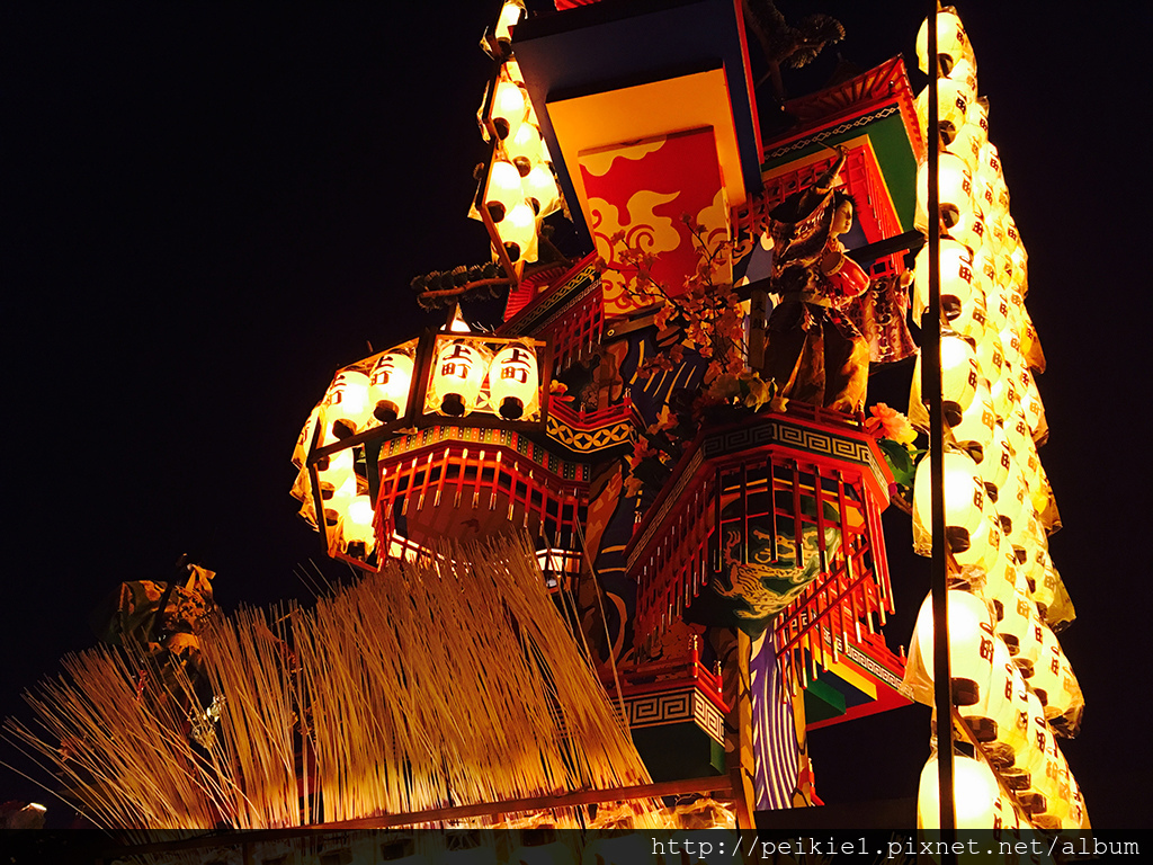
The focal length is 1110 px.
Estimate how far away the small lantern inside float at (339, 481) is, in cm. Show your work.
Opposite edges: (334, 453), (340, 514)
True size ~ 36.5 cm
Apparent size = sqrt((340 - 334)**2 + (514 - 453)**2) = 61 px
Distance = focal length * true size / apparent size = 1110 * 36.5 / 61 = 664.2 cm
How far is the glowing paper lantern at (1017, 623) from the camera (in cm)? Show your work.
Opposite edges: (1017, 590), (1029, 667)
True size ~ 29.9 cm
Apparent size = sqrt((1029 - 1017)**2 + (667 - 590)**2) = 78 px
Distance = focal length * true size / apparent size = 1110 * 29.9 / 78 = 425.5 cm
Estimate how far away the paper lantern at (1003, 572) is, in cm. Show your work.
Opposite edges: (1005, 539), (1005, 606)
True size ~ 25.0 cm
Apparent size = 606 - 539 = 67 px
Distance = focal length * true size / apparent size = 1110 * 25.0 / 67 = 414.2 cm
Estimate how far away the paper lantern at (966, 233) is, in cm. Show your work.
Opposite edges: (951, 237), (979, 210)
True size ~ 18.3 cm
Apparent size = sqrt((979 - 951)**2 + (237 - 210)**2) = 39 px
Distance = focal length * true size / apparent size = 1110 * 18.3 / 39 = 520.8 cm
